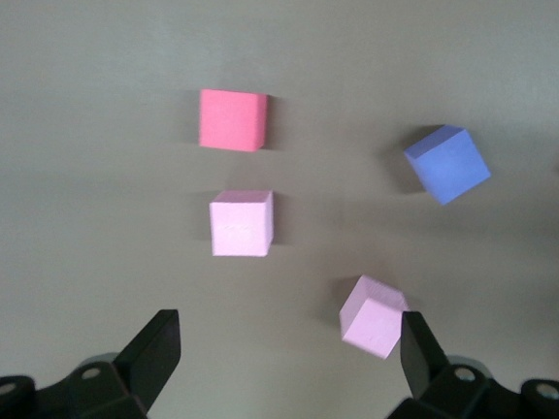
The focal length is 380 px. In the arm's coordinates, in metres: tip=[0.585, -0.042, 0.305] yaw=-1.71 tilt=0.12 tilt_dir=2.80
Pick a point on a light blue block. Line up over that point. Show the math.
Light blue block: pixel (447, 162)
Going straight down, the gripper lands at: (311, 189)
Gap right in the image ≈ 0.147 m
Gap up in the image ≈ 0.040 m
Image right, in the arm's axes = (cos(yaw), sin(yaw)) = (cos(-1.71), sin(-1.71)) = (-0.139, -0.990)
Image up, in the arm's axes = (-sin(yaw), cos(yaw)) = (0.990, -0.139)
Move = gap right × image right + gap up × image up = 0.147 × (-0.139, -0.990) + 0.040 × (0.990, -0.139) = (0.019, -0.151) m
New position = tip + move = (0.585, -0.042) + (0.019, -0.151) = (0.604, -0.193) m
Length of the move = √(0.019² + (-0.151)²) = 0.152 m
Lined up to begin with (within 0.02 m)? 0.152 ≥ 0.02, so no
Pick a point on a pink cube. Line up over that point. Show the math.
Pink cube: pixel (370, 314)
Going straight down, the gripper lands at: (311, 189)
Gap right in the image ≈ 0.068 m
Gap up in the image ≈ -0.140 m
Image right, in the arm's axes = (cos(yaw), sin(yaw)) = (cos(-1.71), sin(-1.71)) = (-0.139, -0.990)
Image up, in the arm's axes = (-sin(yaw), cos(yaw)) = (0.990, -0.139)
Move = gap right × image right + gap up × image up = 0.068 × (-0.139, -0.990) + (-0.140) × (0.990, -0.139) = (-0.148, -0.048) m
New position = tip + move = (0.585, -0.042) + (-0.148, -0.048) = (0.437, -0.090) m
Length of the move = √((-0.148)² + (-0.048)²) = 0.156 m
Lined up to begin with (within 0.02 m)? 0.156 ≥ 0.02, so no
